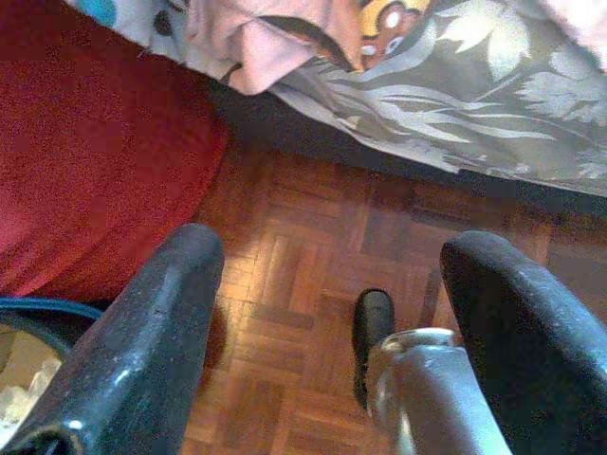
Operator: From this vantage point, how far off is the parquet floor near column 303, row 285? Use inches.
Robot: Roughly 26.5 inches.
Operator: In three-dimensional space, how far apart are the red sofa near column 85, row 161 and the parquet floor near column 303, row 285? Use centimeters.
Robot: Roughly 40.6 centimeters.
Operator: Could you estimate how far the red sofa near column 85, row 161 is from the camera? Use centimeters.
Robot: Roughly 37.1 centimeters.
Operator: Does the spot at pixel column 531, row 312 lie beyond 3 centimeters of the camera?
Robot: Yes.
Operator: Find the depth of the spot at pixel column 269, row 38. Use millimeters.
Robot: Roughly 259 millimeters.
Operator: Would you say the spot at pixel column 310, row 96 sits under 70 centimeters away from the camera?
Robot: Yes.
